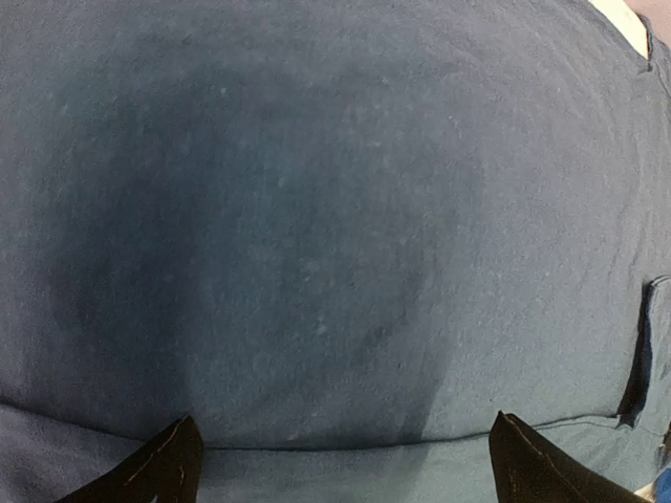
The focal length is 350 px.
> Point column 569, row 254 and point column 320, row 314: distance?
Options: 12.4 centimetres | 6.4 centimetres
12.4 centimetres
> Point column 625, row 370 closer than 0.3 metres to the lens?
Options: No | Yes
Yes
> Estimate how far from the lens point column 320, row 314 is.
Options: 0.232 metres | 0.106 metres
0.106 metres
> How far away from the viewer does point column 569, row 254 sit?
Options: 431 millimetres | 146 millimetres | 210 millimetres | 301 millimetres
146 millimetres
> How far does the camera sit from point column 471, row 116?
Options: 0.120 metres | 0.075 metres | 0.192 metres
0.120 metres
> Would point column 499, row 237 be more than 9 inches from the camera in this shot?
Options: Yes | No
No
